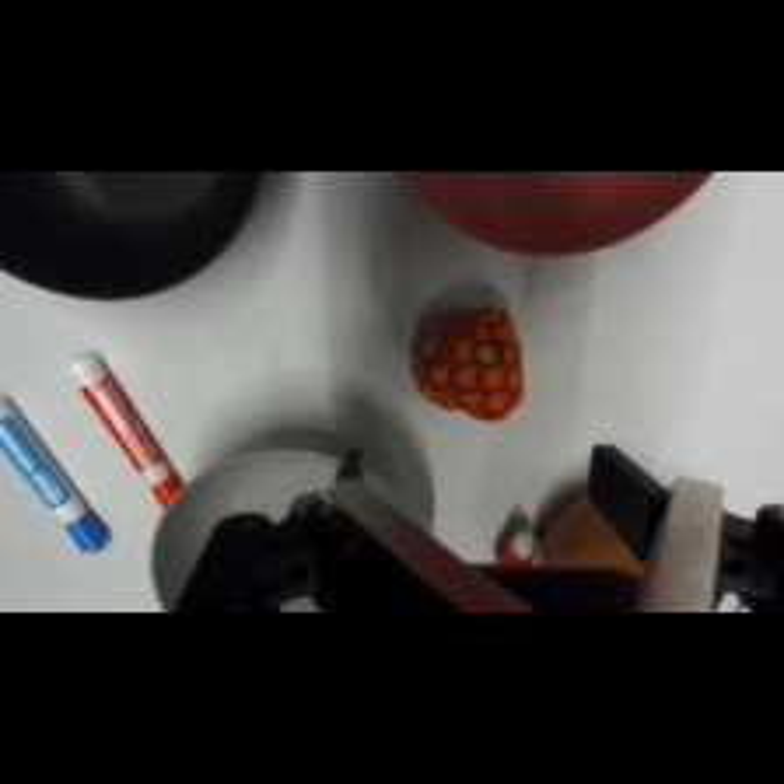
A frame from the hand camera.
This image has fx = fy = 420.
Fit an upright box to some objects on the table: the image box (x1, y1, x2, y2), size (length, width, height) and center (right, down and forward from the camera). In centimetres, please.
orange patterned beanbag: [413, 308, 525, 420], [5.5, 5.5, 5.9], [4.1, -1.9, 24.6] cm

